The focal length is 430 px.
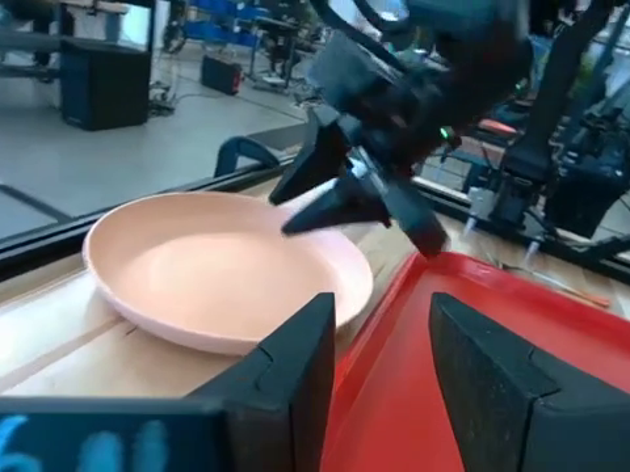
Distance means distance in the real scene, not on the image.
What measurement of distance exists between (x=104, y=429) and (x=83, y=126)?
390.7cm

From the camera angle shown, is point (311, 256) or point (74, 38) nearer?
point (311, 256)

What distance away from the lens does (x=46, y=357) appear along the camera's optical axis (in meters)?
0.289

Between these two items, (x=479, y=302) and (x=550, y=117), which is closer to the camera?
(x=479, y=302)

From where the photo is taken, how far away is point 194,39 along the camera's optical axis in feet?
17.654

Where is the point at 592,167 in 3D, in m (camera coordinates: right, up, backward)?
(1.155, 0.288, -1.673)

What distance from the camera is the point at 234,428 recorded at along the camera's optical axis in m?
0.036

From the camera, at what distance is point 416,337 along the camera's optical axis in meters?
0.390

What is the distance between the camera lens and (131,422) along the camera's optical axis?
3.6 cm

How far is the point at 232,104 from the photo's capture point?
530.3 centimetres

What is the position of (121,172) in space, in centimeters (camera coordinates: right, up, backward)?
(-125.8, 41.6, -288.3)

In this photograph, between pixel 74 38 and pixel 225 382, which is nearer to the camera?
pixel 225 382

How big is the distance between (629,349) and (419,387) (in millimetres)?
298

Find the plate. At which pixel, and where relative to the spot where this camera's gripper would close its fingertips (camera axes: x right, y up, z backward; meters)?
(217, 268), offset (-0.114, -0.012, -0.319)

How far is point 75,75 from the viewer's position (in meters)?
3.297

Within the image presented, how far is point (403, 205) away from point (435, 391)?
16.7cm

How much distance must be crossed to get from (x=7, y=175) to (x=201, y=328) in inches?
106.92

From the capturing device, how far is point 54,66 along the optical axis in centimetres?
353.0
